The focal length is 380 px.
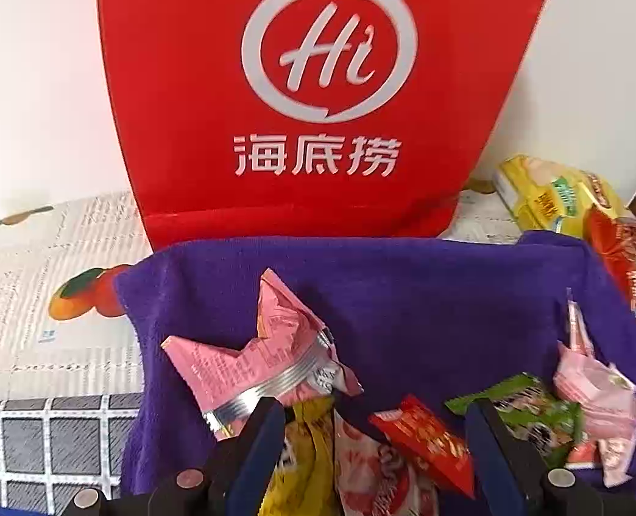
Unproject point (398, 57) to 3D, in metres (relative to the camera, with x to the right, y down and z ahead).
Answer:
(0.036, -0.103, 0.168)

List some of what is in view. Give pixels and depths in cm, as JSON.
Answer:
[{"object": "purple cloth", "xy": [412, 301], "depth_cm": 24.5}, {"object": "red paper bag", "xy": [320, 57], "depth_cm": 16.5}, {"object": "pink-and-white packet", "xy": [387, 495], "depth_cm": 14.4}, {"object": "green packet", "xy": [527, 416], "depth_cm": 15.7}, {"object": "yellow packet", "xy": [302, 502], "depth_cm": 12.3}, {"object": "large pink packet", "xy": [254, 355], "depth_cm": 15.7}]

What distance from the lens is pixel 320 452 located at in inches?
5.41

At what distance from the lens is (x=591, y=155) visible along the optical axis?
0.397 m

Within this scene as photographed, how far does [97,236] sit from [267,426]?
10.43 inches

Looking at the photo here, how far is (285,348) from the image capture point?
16.2cm

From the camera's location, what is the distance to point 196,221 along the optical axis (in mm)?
235

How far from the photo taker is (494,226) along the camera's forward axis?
334mm

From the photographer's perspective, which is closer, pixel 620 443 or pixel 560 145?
pixel 620 443

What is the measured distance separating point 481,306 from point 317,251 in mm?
123

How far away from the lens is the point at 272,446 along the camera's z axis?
0.322 ft

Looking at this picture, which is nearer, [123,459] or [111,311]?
[123,459]

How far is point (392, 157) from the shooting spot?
21.7 centimetres

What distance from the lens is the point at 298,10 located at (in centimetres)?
14.5

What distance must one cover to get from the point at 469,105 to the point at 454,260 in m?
0.108

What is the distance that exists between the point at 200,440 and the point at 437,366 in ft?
0.481

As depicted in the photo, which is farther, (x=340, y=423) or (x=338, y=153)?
(x=338, y=153)

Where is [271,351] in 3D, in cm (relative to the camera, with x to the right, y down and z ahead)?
(-2.1, 4.0, 15.9)
